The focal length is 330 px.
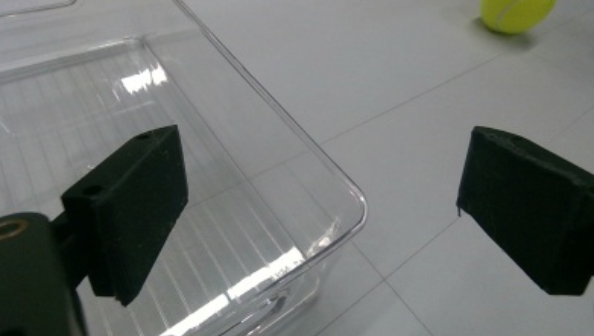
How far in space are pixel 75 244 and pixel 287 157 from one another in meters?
0.145

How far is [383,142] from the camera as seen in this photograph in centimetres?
22.5

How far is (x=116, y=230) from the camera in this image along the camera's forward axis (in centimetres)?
6.7

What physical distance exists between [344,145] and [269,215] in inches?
2.89

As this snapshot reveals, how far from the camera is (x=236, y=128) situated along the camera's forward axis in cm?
21.3

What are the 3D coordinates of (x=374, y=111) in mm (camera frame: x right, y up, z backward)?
(58, 42, -244)

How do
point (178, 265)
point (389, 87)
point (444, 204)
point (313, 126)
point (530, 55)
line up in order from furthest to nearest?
point (530, 55)
point (389, 87)
point (313, 126)
point (444, 204)
point (178, 265)

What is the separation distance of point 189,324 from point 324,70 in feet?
0.678

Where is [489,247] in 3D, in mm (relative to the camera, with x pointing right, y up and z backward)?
(109, -45, -183)

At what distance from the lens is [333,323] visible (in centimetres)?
14.7

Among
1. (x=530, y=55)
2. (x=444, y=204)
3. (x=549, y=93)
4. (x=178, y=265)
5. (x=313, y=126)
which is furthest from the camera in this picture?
(x=530, y=55)

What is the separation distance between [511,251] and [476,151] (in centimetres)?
2.7

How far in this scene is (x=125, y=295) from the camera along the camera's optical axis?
72mm

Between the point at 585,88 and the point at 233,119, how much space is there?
1.083 ft

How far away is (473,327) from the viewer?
0.509 feet

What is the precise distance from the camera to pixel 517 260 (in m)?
0.077

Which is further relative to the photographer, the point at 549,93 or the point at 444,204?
the point at 549,93

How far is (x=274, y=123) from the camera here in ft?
0.722

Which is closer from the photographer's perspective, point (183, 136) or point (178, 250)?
point (178, 250)

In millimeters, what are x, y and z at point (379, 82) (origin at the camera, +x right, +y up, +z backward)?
(67, 70, -268)

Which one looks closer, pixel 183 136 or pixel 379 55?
pixel 183 136

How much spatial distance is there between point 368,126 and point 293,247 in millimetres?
109

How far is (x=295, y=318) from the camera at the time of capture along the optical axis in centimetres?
14.5
